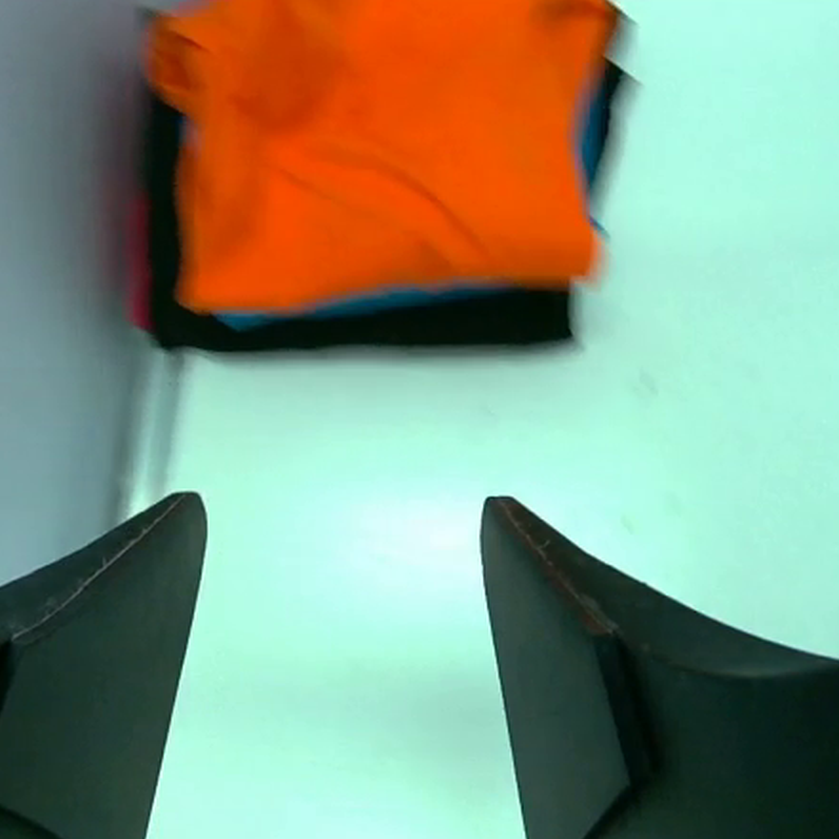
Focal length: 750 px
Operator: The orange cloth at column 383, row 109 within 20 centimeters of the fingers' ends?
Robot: Nope.
